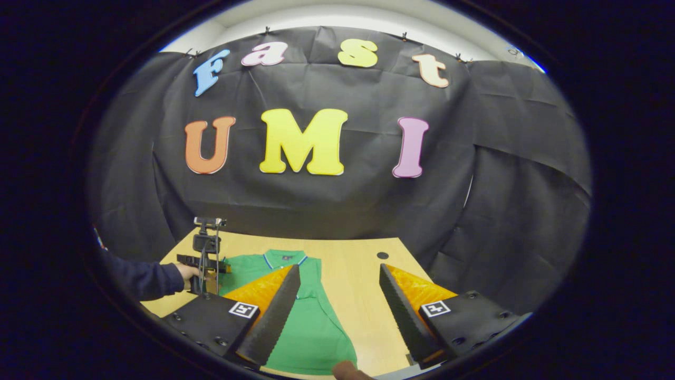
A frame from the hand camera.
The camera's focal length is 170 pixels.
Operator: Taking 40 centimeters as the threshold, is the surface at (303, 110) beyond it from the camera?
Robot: Yes
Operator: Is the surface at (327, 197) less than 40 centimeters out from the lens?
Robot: No
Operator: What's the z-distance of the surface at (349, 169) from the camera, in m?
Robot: 0.692 meters
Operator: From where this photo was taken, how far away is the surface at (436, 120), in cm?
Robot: 64.8 centimeters
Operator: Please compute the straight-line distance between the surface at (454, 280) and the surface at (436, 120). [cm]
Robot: 104.5 centimeters
